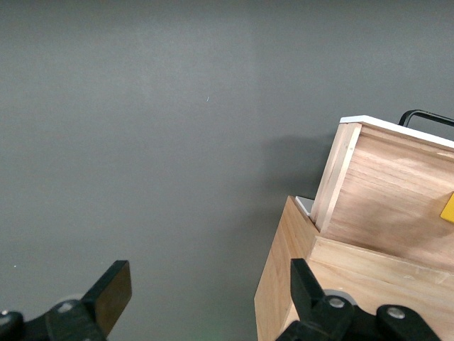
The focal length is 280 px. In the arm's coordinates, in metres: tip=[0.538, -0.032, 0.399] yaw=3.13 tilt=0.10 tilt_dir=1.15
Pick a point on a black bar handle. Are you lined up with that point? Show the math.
Black bar handle: at (423, 114)
Where the gripper would land: (232, 167)
Gap right in the picture ≈ 0.288 m
Gap up in the picture ≈ 0.098 m
Picture right, in the arm's axes = (cos(yaw), sin(yaw)) = (cos(3.13), sin(3.13)) = (-1.000, 0.012)
Picture up, in the arm's axes = (-sin(yaw), cos(yaw)) = (-0.012, -1.000)
Move = gap right * picture right + gap up * picture up = 0.288 * (-1.000, 0.012) + 0.098 * (-0.012, -1.000) = (-0.289, -0.095) m
Target = tip + move = (0.538, -0.032) + (-0.289, -0.095) = (0.249, -0.127) m
Distance to move = sqrt((-0.289)^2 + (-0.095)^2) = 0.304 m
Lined up (within 0.02 m)? 0.304 >= 0.02, so no
